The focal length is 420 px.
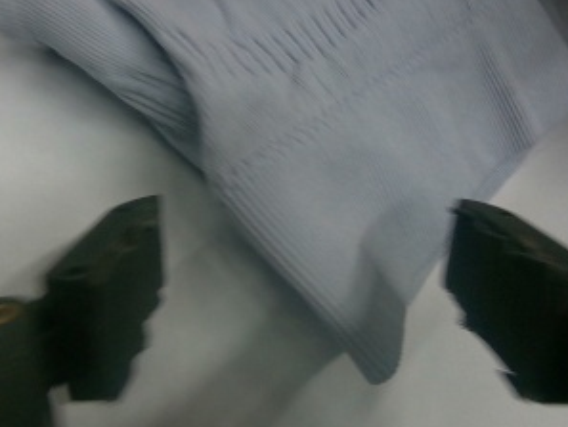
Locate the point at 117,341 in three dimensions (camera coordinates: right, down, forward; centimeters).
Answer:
(-2.7, 2.0, 6.5)

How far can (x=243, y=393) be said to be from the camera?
110 mm

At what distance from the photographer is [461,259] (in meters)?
0.092

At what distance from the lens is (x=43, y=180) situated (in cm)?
11.6

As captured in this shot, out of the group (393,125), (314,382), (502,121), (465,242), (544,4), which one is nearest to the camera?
(465,242)

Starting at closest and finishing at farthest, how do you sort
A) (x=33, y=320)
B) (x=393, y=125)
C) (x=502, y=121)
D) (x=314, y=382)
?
1. (x=33, y=320)
2. (x=314, y=382)
3. (x=393, y=125)
4. (x=502, y=121)

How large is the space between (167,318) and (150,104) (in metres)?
0.057

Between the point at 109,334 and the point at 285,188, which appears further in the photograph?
the point at 285,188

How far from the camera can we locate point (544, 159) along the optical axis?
185 mm

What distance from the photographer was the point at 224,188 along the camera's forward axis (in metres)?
0.092

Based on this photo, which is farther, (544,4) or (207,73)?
(544,4)

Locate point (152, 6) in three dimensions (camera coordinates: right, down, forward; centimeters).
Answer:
(-3.2, -5.0, 9.8)

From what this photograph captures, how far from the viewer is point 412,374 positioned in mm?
127

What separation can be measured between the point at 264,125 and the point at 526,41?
16.5 cm

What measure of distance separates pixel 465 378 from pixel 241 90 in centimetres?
11.0

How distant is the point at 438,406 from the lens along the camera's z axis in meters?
0.125

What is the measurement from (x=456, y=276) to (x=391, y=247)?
0.082ft

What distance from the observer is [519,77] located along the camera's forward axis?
0.620 feet

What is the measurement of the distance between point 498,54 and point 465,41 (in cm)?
1.9

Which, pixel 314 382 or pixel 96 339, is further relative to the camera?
pixel 314 382

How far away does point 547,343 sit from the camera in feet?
0.229

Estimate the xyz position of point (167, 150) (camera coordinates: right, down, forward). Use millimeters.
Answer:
(-38, -20, 132)

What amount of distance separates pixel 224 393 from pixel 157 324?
25 mm
